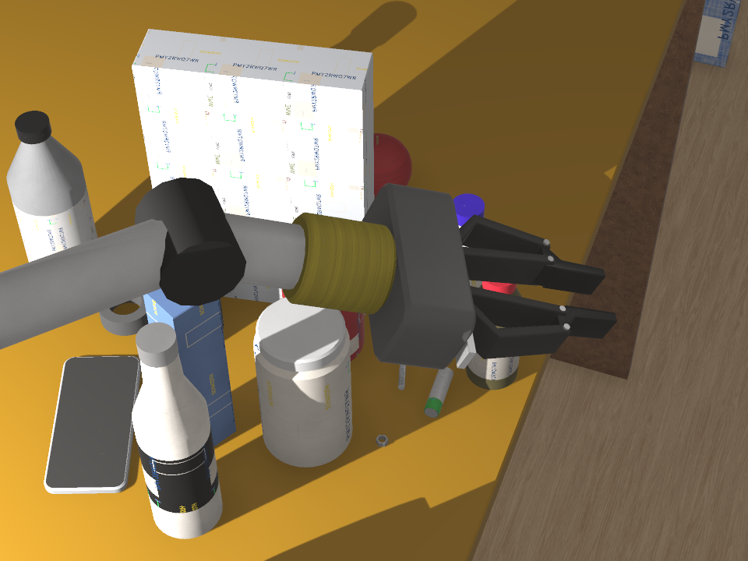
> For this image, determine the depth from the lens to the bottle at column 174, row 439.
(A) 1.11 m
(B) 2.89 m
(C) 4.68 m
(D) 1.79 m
A
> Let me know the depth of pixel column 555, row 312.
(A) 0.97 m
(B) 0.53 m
A
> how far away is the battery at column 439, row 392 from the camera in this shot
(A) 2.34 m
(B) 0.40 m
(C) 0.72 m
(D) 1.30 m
D
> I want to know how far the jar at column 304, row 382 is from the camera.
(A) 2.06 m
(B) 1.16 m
B
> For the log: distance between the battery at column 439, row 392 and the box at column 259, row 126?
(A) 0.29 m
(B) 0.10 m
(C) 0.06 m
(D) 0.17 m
A
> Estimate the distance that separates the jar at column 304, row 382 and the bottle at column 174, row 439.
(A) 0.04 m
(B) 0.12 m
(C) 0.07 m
B
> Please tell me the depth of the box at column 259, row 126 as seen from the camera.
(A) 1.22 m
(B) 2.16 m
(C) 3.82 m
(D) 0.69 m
A
